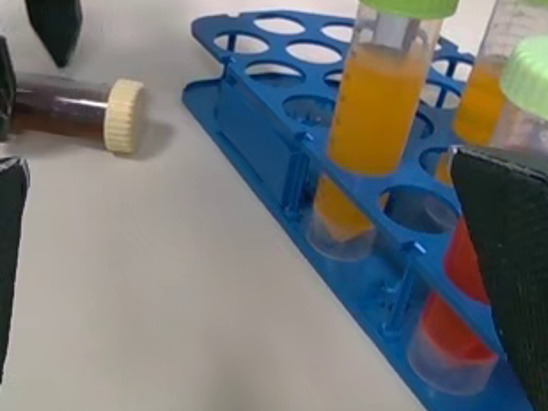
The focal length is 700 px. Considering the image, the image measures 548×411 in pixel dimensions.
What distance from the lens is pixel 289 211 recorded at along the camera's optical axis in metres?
0.291

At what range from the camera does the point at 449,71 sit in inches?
14.29

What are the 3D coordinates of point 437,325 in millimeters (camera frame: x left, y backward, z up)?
(-50, -228, -37)

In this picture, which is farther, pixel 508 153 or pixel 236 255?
pixel 236 255

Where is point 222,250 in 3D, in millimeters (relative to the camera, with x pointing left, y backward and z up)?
(21, -280, -18)

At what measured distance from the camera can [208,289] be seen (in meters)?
0.262

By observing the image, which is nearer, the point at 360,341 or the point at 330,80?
the point at 360,341

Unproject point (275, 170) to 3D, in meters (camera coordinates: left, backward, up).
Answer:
(0.000, -0.307, 0.015)

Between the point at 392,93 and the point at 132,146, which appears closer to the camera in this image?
the point at 392,93

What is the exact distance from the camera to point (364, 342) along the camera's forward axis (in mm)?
255

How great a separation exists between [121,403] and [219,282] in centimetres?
6.6

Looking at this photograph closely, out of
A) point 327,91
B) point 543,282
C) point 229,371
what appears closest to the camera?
point 543,282

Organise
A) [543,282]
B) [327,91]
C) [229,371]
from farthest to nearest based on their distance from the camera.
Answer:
1. [327,91]
2. [229,371]
3. [543,282]

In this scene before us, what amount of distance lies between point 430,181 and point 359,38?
5.9 centimetres

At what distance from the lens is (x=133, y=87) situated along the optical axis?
319 millimetres

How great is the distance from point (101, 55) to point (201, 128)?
89 mm

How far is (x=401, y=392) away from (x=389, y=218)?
5.9 centimetres

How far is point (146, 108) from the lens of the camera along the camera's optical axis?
1.106ft

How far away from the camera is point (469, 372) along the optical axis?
8.93 inches

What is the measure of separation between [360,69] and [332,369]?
0.101 metres

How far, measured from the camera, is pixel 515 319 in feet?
0.302

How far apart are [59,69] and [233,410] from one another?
233 mm

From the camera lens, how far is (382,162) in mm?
259
